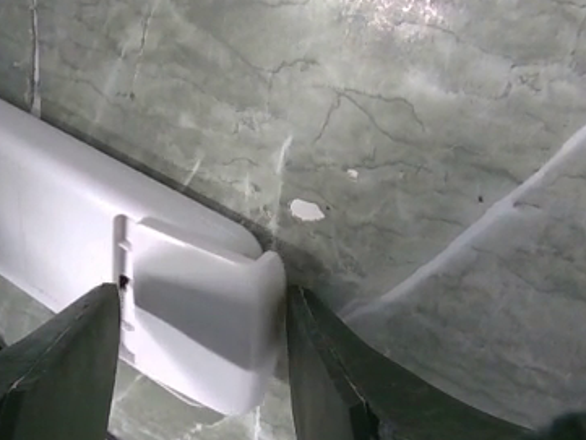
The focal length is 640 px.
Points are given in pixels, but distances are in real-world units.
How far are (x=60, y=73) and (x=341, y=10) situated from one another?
0.270 feet

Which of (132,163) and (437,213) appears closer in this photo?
(437,213)

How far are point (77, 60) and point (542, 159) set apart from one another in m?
0.109

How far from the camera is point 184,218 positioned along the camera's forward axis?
142 mm

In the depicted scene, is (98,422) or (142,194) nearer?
(98,422)

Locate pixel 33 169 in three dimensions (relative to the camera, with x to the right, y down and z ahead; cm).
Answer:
(-6.5, -1.3, 15.4)

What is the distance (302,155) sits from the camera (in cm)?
13.3

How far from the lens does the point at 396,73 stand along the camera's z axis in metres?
0.115

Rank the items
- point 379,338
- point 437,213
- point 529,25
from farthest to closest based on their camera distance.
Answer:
point 379,338, point 437,213, point 529,25

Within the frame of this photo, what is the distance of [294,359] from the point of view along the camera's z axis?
128mm

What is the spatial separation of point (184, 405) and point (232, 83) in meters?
0.109

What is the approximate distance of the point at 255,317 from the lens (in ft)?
0.452

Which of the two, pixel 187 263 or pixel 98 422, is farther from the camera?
pixel 187 263

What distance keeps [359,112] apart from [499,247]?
3.5 cm

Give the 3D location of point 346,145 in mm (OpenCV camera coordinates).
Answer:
(10, -15, 126)

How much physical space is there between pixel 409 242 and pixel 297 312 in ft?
0.086

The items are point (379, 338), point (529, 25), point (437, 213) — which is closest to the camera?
point (529, 25)

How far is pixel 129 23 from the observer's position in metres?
0.141

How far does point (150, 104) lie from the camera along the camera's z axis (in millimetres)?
148

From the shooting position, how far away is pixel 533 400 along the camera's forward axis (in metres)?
0.131

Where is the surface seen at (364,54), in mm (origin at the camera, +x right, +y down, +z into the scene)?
(13, -30, 116)

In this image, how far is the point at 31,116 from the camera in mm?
166
